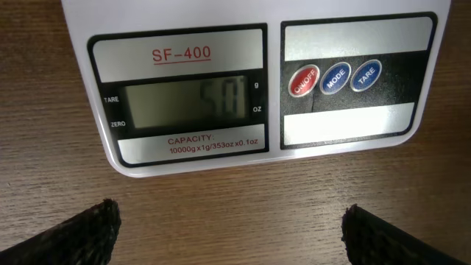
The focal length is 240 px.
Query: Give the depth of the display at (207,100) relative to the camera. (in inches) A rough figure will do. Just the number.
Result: 4
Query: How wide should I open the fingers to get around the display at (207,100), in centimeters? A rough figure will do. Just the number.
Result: 2
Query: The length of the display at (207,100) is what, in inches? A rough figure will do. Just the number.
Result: 2
